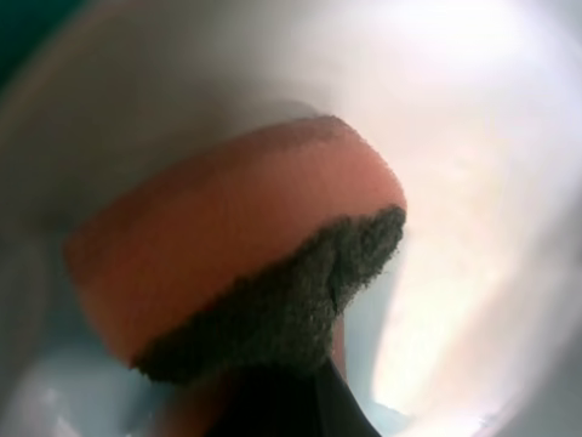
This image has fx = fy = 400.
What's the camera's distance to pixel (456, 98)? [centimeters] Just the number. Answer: 8.9
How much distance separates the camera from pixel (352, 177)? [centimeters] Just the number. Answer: 8.1
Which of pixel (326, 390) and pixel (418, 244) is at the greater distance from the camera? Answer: pixel (418, 244)
